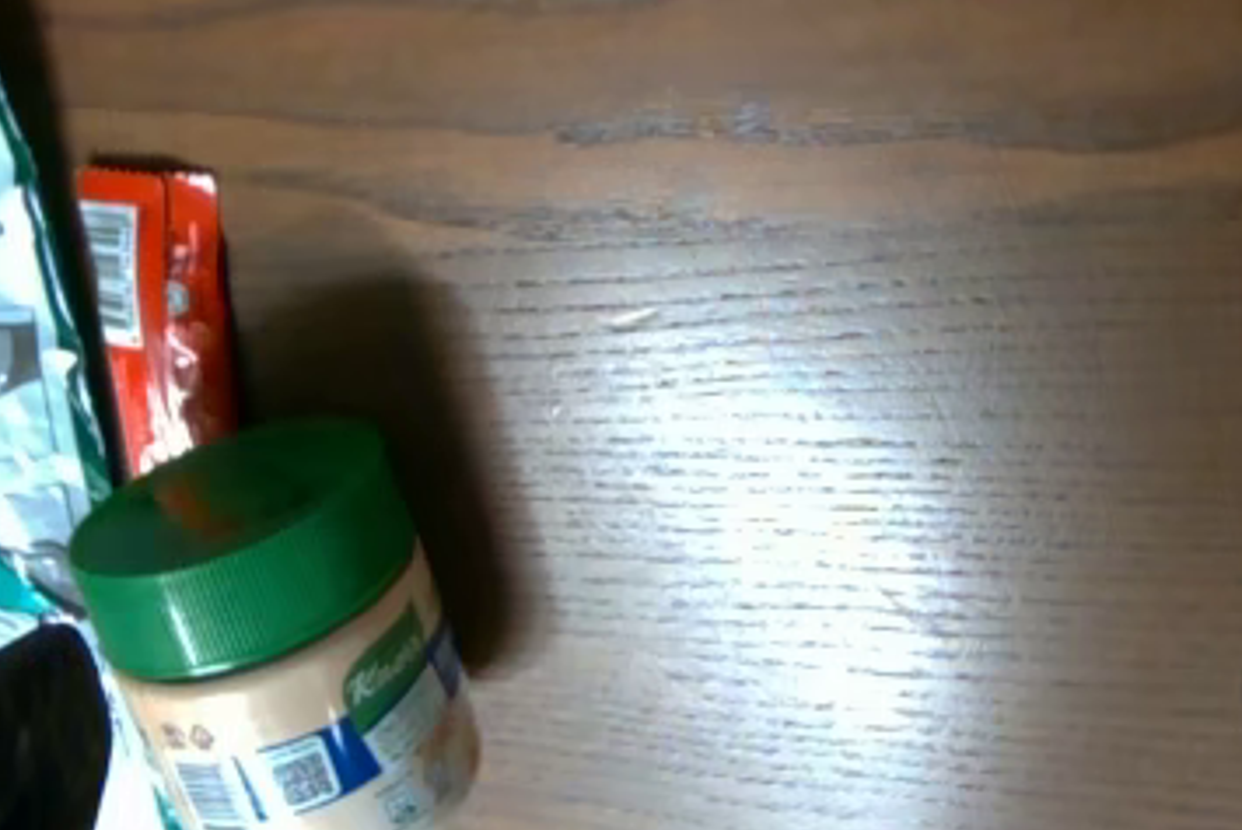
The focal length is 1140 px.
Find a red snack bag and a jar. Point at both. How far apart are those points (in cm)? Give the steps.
Red snack bag: pixel (148, 208), depth: about 25.3 cm
Jar: pixel (250, 558), depth: about 21.1 cm
Difference in the image plane: about 7.8 cm
Depth difference = 25.3 - 21.1 = 4.2 cm
Distance = sqrt(difference in the image plane^2 + depth difference^2) = sqrt(7.8^2 + 4.2^2) = 8.9 cm
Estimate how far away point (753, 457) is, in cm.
23.9
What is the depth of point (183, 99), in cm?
24.4
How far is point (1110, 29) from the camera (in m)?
0.191
